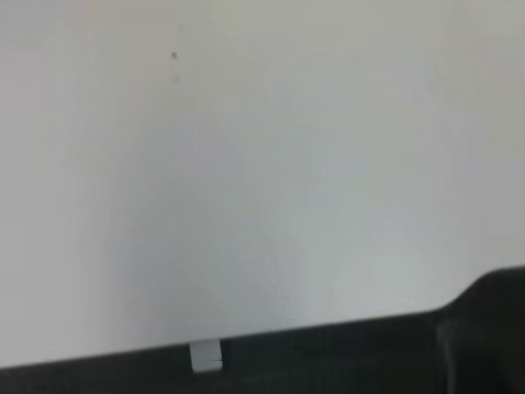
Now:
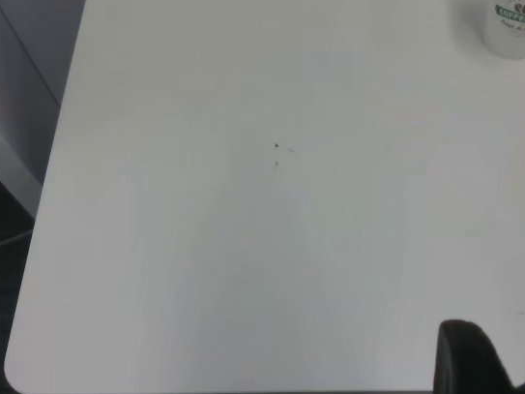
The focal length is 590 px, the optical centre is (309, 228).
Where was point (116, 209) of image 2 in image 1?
out of view
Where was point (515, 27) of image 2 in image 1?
out of view
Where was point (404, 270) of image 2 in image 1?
[326, 190]
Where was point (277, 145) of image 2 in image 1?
[172, 54]
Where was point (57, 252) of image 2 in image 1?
out of view
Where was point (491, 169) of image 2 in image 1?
[412, 66]
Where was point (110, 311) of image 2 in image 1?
[9, 268]
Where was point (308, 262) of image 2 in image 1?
[224, 192]
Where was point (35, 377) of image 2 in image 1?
out of view
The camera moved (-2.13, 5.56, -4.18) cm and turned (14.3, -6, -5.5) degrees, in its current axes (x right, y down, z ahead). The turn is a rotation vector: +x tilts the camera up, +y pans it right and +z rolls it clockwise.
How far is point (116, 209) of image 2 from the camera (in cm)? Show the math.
Match in image 1: out of view, so can't triangulate
Estimated depth ≈ 54.8 cm
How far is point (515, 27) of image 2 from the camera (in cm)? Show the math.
Match in image 1: out of view, so can't triangulate
Estimated depth ≈ 58.8 cm
